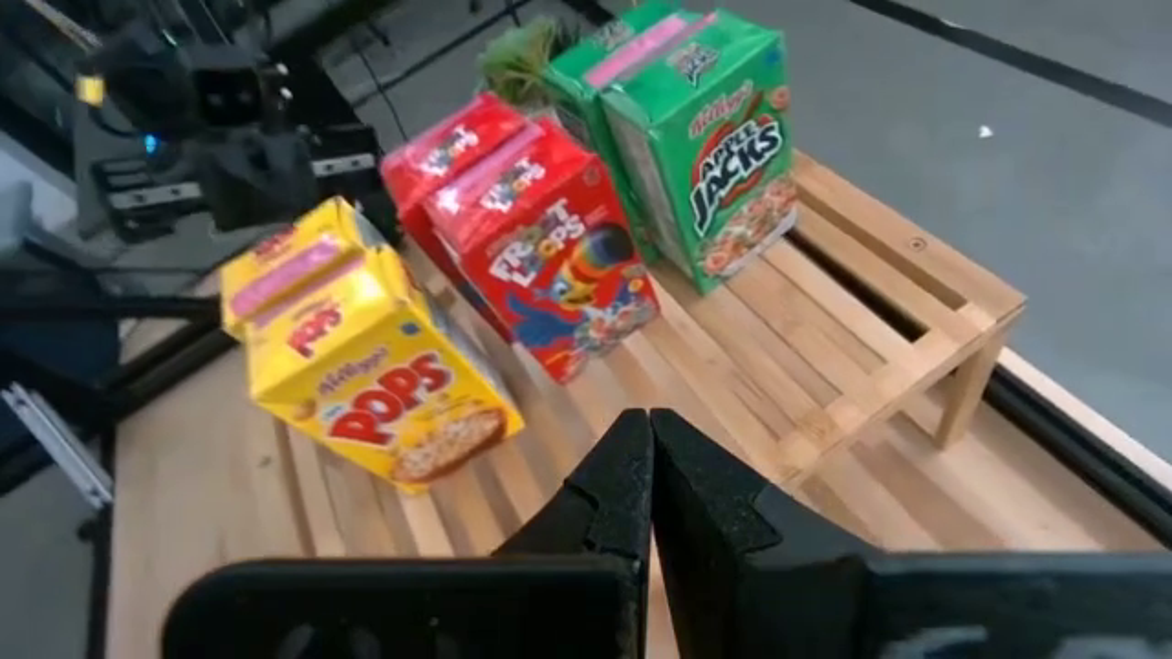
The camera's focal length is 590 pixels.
[request] Would a gripper starting at the left edge of the image have less or more risk of hitting the yellow box at (372, 374) than one at the right edge?
[1] less [2] more
[reply] [2]
[request] Would cropping away the left half of this picture keep the yellow box at (372, 374) in view?
[1] yes [2] no
[reply] [2]
